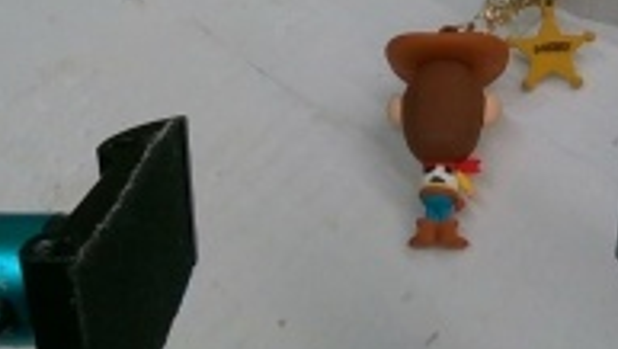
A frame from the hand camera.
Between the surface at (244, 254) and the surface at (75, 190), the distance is 3 inches.
